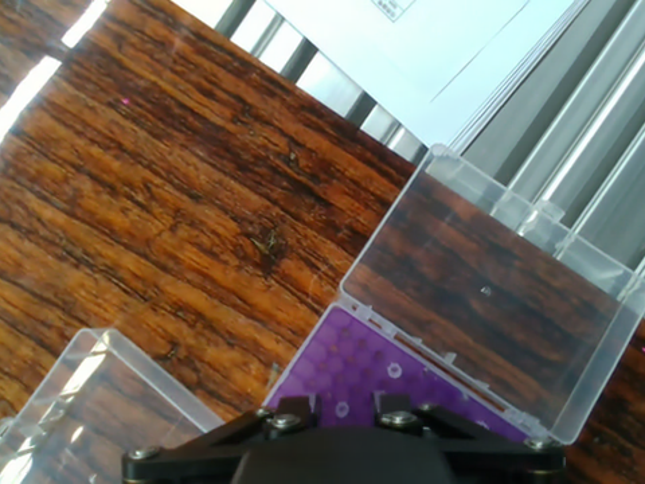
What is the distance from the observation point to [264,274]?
0.310 meters

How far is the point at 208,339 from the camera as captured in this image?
0.312 meters

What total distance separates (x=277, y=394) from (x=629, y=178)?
204 mm

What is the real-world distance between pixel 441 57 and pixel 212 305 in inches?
6.73

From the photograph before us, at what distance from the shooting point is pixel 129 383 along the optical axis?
312 mm

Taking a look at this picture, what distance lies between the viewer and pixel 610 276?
0.298 m

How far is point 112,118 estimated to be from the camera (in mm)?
314

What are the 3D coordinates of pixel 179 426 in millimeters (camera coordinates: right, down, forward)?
(-71, 93, 311)

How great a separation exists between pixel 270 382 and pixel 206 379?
32mm

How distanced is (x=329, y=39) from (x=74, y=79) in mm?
130

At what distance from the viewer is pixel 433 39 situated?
30.5 centimetres

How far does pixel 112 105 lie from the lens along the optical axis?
314mm

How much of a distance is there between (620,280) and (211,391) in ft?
0.697

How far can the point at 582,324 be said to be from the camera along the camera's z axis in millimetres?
300

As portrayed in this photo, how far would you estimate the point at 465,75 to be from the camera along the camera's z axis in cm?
30.4

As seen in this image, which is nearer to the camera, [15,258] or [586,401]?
[586,401]

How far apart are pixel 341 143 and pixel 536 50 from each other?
0.358ft

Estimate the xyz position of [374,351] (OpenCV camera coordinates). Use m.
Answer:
(0.022, 0.047, 0.261)

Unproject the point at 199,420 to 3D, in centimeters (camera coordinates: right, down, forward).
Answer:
(-6.1, 8.9, 31.0)

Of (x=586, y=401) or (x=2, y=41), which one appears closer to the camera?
(x=586, y=401)
